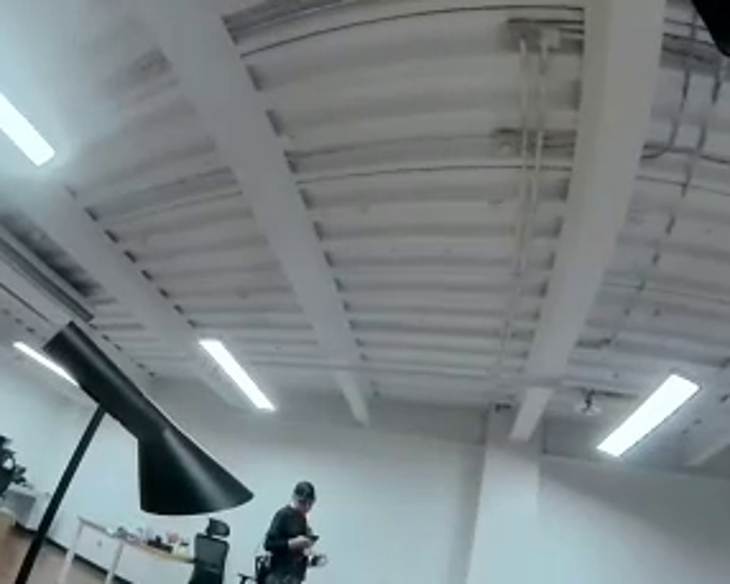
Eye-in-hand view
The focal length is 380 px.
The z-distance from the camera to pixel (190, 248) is 306.7 centimeters.
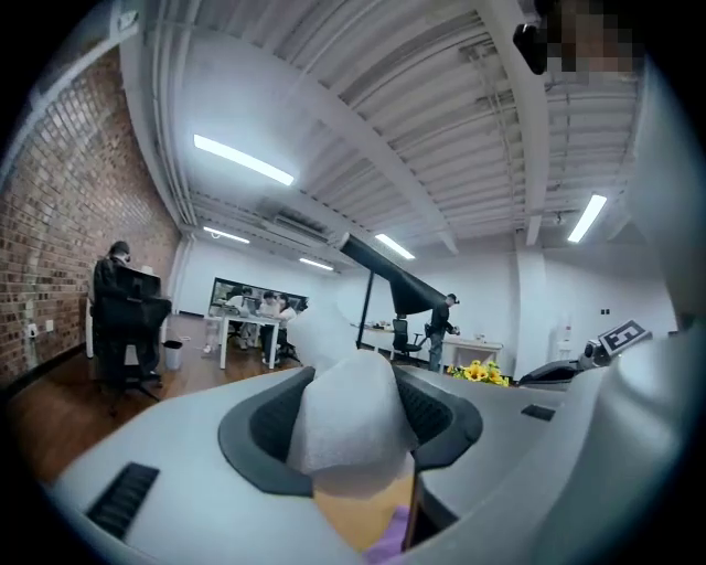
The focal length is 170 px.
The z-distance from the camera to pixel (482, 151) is 143.6 centimeters.
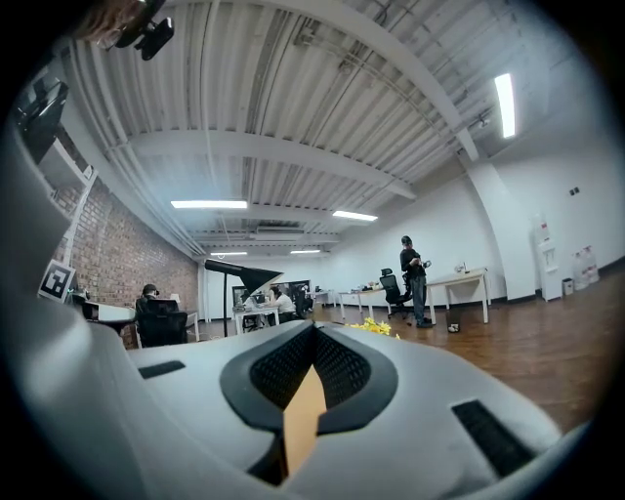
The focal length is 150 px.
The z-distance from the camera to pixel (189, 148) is 130.0 centimeters.
